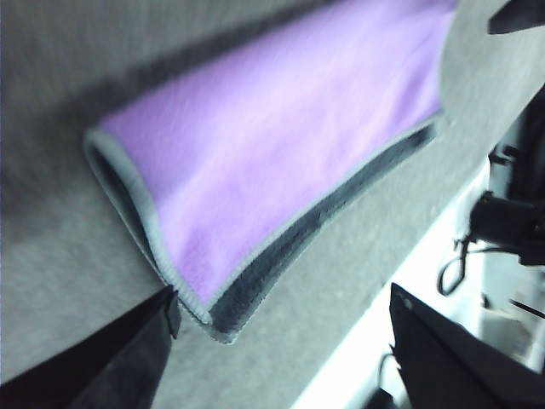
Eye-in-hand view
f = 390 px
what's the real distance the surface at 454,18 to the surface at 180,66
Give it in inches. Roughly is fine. ~10 in
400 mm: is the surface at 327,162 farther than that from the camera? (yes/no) no
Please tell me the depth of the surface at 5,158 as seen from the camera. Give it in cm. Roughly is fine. ~12 cm
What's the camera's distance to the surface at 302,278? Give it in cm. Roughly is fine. ~27 cm
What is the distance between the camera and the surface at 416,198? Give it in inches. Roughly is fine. ~15 in
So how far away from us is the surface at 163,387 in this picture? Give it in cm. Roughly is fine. ~20 cm
